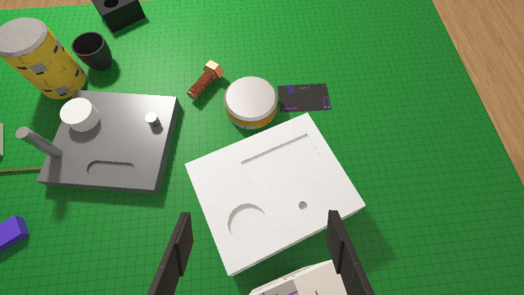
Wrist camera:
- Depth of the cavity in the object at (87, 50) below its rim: 4.4 centimetres
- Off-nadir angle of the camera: 25°
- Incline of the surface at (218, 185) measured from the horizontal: 0°
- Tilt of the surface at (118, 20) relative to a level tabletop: 90°
